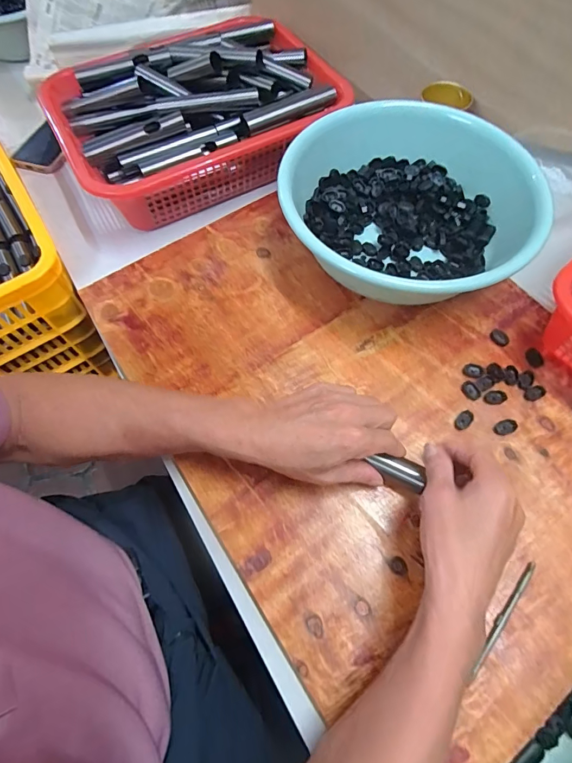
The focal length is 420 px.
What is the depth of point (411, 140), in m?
0.470
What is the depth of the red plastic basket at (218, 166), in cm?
61.2
